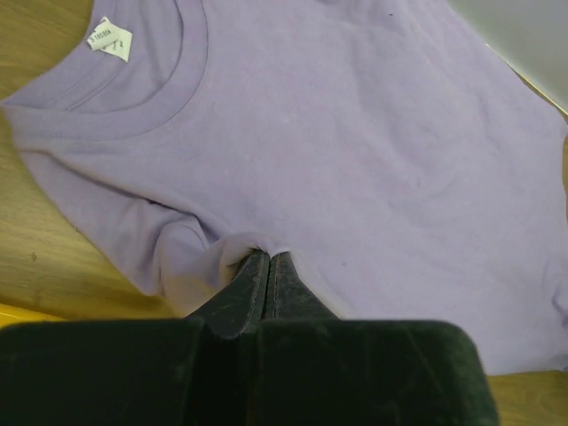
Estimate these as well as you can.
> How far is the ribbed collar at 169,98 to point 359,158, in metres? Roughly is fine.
They're about 0.19m apart.
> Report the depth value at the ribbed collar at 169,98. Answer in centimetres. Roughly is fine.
Depth: 26cm.
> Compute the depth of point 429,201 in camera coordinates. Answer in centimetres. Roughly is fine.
39cm, roughly.
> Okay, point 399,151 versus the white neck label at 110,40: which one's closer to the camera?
The white neck label at 110,40 is in front.
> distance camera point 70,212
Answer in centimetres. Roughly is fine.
Depth: 22cm.
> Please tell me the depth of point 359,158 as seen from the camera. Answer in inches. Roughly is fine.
Estimated at 14in.
